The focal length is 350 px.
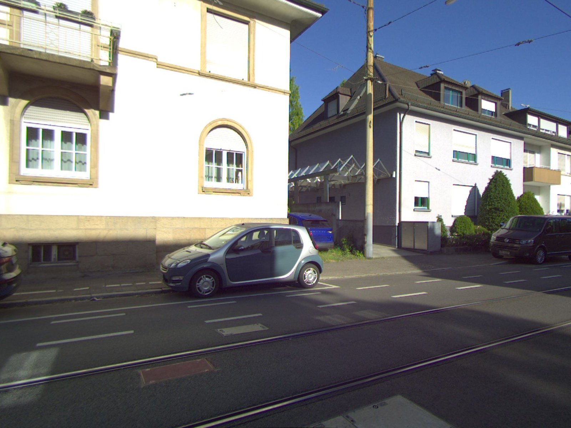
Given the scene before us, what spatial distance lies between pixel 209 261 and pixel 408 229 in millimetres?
12030

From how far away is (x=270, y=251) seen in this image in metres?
7.88

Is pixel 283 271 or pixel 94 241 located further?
pixel 94 241

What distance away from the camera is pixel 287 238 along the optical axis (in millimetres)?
8934

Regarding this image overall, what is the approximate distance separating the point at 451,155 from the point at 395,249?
1028 centimetres

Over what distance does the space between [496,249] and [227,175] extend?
1132 cm

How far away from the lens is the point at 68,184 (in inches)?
352

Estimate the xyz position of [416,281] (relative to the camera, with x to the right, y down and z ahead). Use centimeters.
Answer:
(344, 169, 907)

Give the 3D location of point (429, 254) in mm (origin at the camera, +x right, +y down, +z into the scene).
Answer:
(6169, 1685, 14814)

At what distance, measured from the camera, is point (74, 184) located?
9.00 metres

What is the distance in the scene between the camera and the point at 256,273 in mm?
7679

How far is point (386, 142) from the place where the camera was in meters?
17.9

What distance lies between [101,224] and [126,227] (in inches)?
24.0

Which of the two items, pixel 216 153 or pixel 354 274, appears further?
pixel 216 153

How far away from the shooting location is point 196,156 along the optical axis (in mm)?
10770

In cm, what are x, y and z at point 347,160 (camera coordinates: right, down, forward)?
(369, -305, 2076)

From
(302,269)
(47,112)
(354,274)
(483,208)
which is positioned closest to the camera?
(302,269)

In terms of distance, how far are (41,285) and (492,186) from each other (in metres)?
20.1

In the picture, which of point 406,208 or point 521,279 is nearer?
point 521,279

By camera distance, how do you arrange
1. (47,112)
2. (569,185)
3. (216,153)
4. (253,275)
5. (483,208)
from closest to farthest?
1. (253,275)
2. (47,112)
3. (216,153)
4. (483,208)
5. (569,185)

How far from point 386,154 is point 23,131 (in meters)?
14.8

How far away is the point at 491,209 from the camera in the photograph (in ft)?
60.8

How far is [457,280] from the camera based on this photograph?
9.20 meters
